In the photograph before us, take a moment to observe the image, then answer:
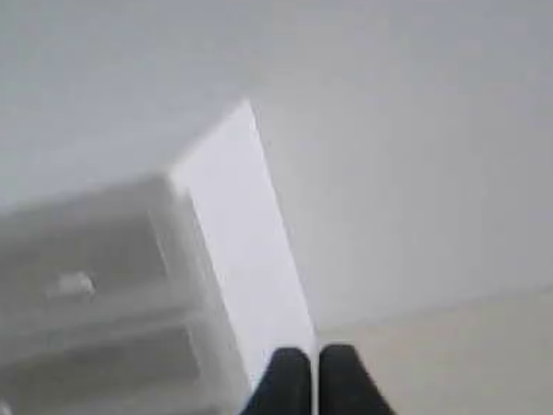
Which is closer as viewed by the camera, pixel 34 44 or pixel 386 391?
pixel 386 391

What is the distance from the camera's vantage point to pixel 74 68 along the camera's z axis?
681 mm

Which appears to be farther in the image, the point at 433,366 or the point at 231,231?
the point at 433,366

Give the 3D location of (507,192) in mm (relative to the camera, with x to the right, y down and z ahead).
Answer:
(214, -14, 652)

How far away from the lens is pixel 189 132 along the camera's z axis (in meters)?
0.615

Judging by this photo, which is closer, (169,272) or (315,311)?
(169,272)

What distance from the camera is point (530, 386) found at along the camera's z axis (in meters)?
0.541

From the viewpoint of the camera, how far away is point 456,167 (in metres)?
0.652

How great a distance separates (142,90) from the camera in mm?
677

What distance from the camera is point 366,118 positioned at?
0.651m

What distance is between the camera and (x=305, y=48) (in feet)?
2.099

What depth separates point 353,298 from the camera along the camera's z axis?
709mm

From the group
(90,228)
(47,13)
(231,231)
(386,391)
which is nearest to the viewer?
(90,228)

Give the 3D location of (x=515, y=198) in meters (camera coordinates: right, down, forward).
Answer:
(0.222, -0.009, 0.652)

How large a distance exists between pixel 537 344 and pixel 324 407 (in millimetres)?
549

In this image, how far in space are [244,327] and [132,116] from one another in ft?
0.902

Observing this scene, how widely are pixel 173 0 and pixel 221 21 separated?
46 millimetres

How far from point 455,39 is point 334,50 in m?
0.106

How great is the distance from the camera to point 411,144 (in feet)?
2.139

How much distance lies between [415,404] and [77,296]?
273 mm

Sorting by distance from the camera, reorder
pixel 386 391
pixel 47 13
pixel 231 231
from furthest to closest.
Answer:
pixel 47 13, pixel 386 391, pixel 231 231

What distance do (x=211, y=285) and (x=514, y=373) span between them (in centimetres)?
26.3

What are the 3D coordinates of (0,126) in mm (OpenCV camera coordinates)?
(-265, -78, 712)
